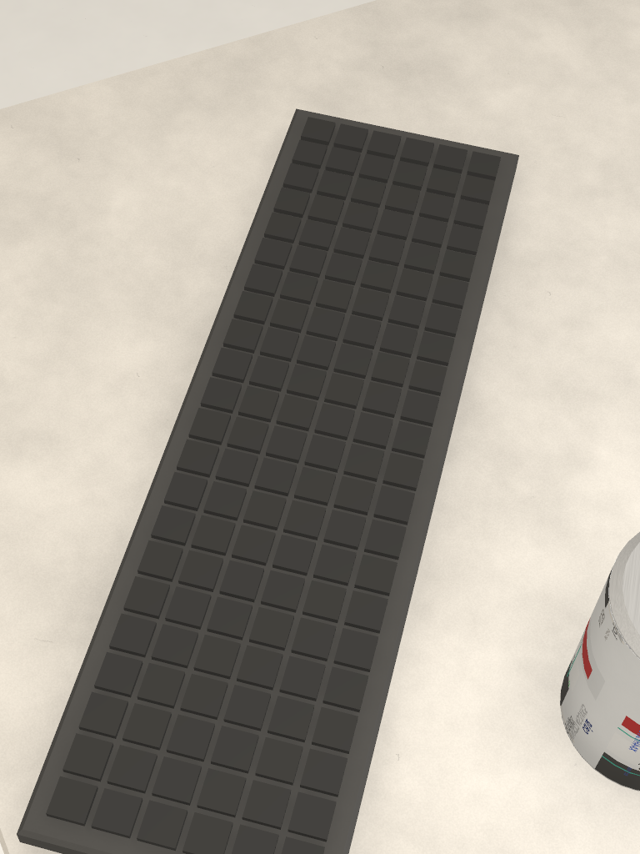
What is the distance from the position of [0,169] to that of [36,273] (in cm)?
8.1

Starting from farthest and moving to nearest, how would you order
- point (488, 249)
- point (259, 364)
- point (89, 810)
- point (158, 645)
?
point (488, 249)
point (259, 364)
point (158, 645)
point (89, 810)

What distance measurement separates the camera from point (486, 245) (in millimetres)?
738

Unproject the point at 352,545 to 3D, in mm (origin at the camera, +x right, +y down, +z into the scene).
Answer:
(15, 54, 629)

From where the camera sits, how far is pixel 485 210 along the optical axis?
749mm

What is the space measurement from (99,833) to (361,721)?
11.6 centimetres

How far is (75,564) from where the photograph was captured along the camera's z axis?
637 millimetres

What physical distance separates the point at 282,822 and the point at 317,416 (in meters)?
0.201

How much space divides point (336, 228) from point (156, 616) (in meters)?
0.246

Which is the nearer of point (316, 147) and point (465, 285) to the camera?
point (465, 285)

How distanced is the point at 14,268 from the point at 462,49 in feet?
1.016

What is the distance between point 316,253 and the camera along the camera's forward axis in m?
0.727

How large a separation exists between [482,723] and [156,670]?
0.143 meters

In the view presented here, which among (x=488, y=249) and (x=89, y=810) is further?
(x=488, y=249)

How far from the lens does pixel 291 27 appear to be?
0.852 metres

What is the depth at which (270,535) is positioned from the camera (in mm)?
630

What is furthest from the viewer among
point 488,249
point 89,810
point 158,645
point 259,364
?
point 488,249

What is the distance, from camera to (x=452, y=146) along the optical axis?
2.558 ft

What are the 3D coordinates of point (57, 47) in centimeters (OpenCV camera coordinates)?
(-34.6, -50.0, 183.1)

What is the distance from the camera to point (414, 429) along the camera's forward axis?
2.185ft

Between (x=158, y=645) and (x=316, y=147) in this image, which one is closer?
(x=158, y=645)

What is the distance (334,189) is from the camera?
75.3cm

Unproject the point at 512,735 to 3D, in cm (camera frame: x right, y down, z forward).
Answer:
(8.3, 13.3, 59.8)
